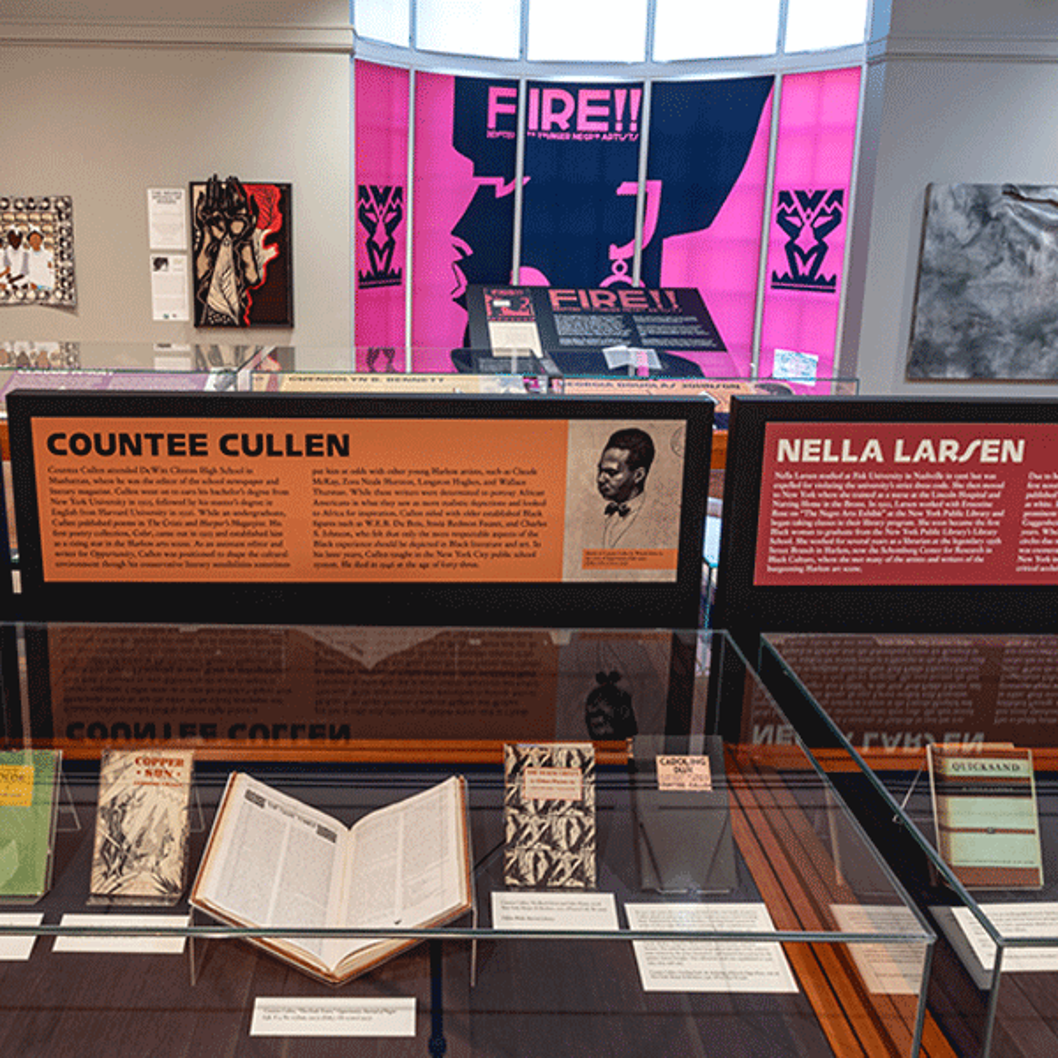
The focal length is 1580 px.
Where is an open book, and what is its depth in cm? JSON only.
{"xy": [335, 871], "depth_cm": 215.4}
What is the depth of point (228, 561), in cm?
235.3
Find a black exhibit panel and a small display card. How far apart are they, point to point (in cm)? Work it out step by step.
Black exhibit panel: at (358, 508), depth: about 234.3 cm
Small display card: at (332, 1018), depth: about 207.5 cm
Difference in the image plane: about 67.2 cm
Depth difference = 234.3 - 207.5 = 26.8 cm
Distance = sqrt(difference in the image plane^2 + depth difference^2) = sqrt(67.2^2 + 26.8^2) = 72.3 cm
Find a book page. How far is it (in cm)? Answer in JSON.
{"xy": [275, 861], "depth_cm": 215.1}
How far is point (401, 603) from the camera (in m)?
2.387
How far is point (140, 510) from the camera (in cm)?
232.3
